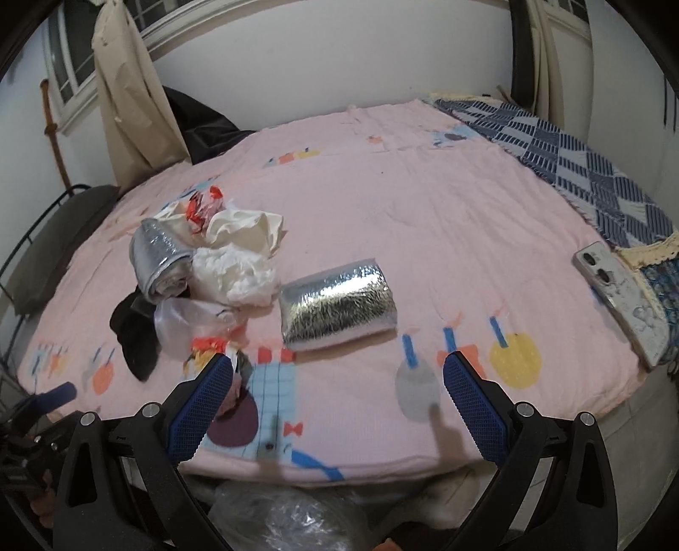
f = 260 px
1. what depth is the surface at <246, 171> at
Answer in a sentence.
Its depth is about 0.499 meters.
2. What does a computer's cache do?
It keeps frequently used data close at hand so it can be fetched faster.
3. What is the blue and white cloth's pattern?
It has a geometric patchwork of dark blue and pale patches.
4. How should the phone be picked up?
Grip it gently by its side edges, keeping pressure off the camera lenses.
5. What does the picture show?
A two-jawed gripper is held over a bed with a pink printed sheet, where a shiny silver package lies beside a pile of crumpled plastic and cloth-like items, with a phone near the right edge.
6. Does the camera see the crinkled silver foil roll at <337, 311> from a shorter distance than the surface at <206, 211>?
yes
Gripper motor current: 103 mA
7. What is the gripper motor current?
103 mA
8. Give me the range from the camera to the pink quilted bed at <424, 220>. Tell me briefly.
0.276 meters or so.
